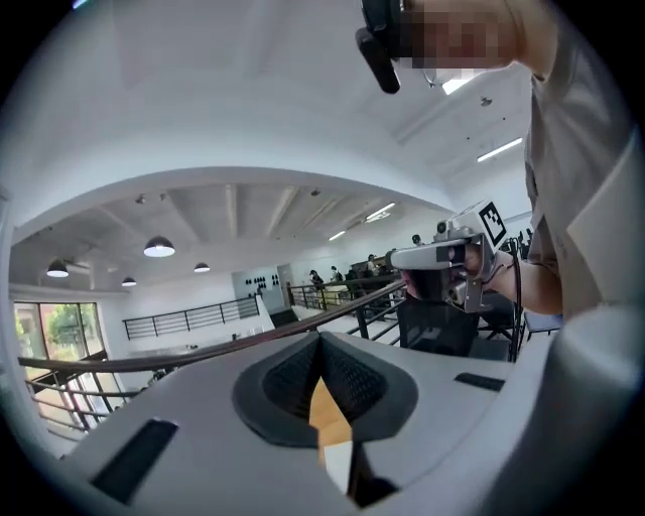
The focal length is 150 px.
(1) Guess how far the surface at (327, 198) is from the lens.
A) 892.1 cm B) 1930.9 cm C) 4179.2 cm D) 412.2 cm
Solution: D)
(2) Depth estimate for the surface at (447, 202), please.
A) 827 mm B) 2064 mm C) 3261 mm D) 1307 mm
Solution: C)
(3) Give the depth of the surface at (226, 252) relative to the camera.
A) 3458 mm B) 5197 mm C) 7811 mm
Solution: B)
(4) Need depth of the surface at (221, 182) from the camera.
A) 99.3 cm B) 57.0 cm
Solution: A)
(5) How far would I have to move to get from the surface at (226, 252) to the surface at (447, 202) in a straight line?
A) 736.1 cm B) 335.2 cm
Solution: A)
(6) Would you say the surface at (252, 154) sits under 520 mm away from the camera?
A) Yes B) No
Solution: B)
